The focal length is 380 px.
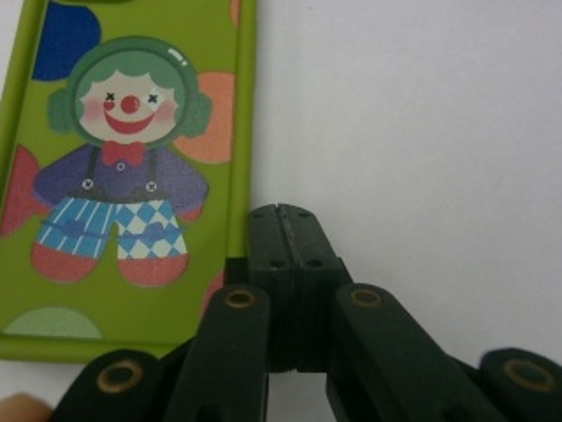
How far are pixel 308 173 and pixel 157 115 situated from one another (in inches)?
2.01

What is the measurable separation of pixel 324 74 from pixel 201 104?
0.046 metres

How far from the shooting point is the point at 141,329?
0.303 feet

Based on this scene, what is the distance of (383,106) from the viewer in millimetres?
136

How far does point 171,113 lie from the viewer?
116 mm

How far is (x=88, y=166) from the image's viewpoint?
0.329ft

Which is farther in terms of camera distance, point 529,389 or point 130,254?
point 130,254

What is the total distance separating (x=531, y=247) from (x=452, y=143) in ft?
0.135

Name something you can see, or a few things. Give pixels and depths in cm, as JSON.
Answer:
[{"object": "case", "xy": [120, 166], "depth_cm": 10.1}]

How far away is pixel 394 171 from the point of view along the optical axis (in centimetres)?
13.0

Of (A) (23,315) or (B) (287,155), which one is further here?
(B) (287,155)

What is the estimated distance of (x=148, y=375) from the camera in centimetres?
5.1

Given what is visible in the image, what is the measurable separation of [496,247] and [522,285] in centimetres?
1.3

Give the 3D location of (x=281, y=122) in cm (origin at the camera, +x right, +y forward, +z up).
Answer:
(0.0, 13.0, 3.0)

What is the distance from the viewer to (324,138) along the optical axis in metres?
0.130

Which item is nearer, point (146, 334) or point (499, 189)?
point (146, 334)

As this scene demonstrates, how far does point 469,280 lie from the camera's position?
12.2 centimetres

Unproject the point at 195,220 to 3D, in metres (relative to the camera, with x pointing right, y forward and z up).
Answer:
(-0.023, 0.100, -0.003)
